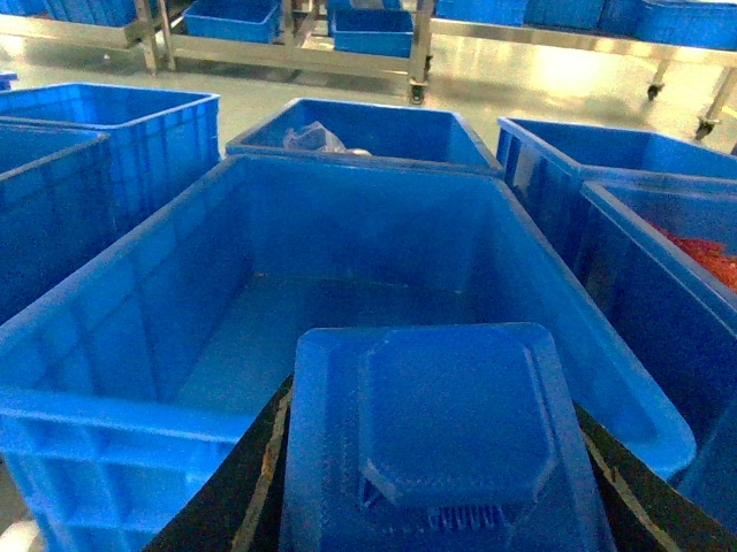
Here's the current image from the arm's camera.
Compute the depth difference, pixel x=633, y=221 minus pixel x=340, y=414.
roughly 37 centimeters

Range to pixel x=668, y=151?
roughly 91 centimeters

pixel x=128, y=454 further than 29 centimeters from cam
Reply YES or NO.
NO

Order pixel x=548, y=163 and pixel x=242, y=338 by distance to the camera: which is closest?
pixel x=242, y=338

what depth is pixel x=584, y=504 at
roughly 7 centimeters

